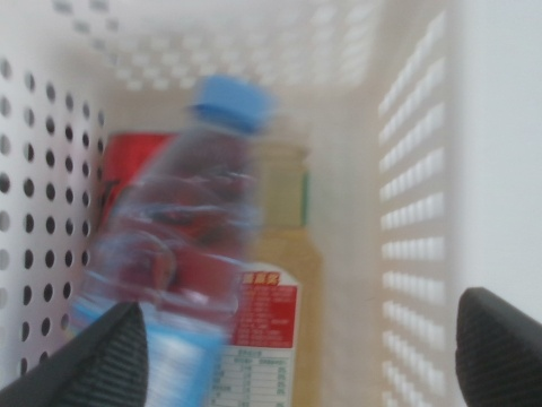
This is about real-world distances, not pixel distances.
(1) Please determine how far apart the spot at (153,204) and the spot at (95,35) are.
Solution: 9 cm
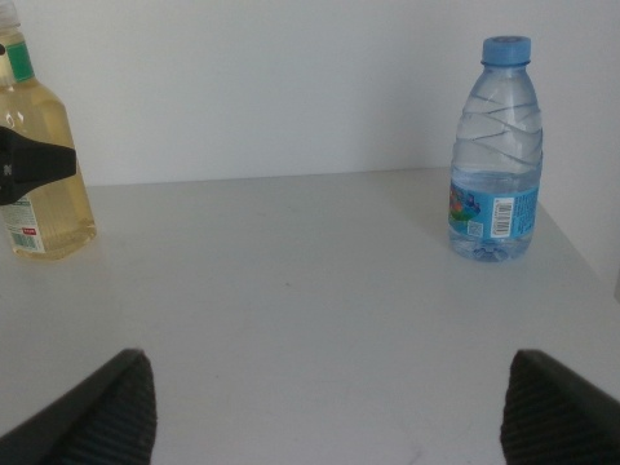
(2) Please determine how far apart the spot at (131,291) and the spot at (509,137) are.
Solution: 31 cm
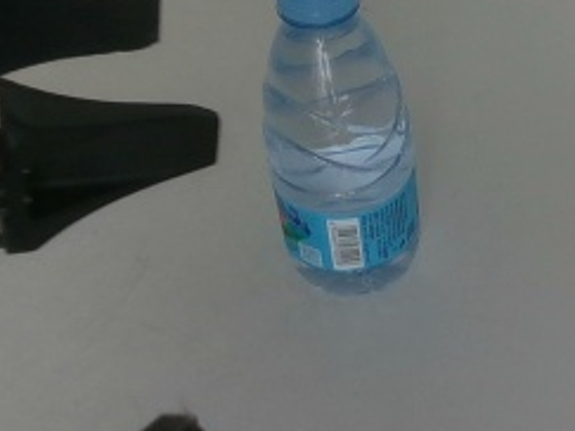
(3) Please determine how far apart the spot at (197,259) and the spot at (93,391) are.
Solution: 9 cm
